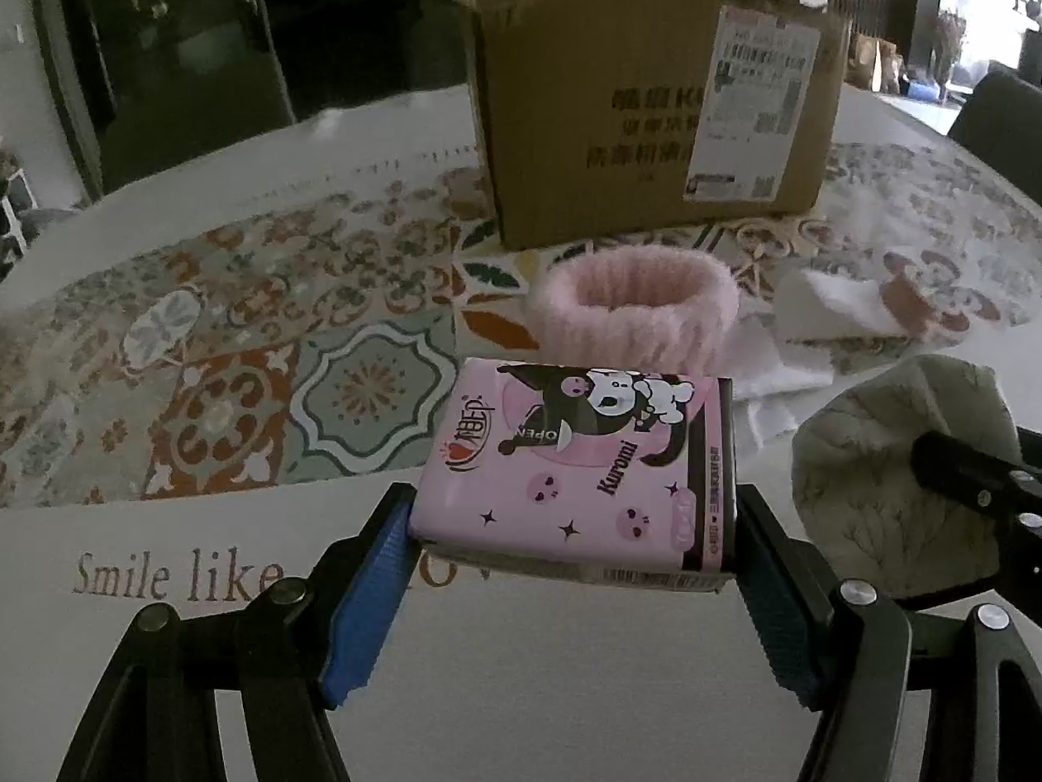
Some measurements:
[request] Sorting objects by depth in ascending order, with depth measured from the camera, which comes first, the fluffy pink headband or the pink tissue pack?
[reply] The pink tissue pack.
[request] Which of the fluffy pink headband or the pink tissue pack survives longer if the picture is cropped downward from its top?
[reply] The pink tissue pack.
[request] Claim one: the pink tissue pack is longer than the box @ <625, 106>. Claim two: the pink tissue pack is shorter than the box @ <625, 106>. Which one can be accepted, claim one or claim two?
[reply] Claim two.
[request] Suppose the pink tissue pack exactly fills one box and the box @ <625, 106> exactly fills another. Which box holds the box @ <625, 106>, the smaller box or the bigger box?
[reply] The bigger box.
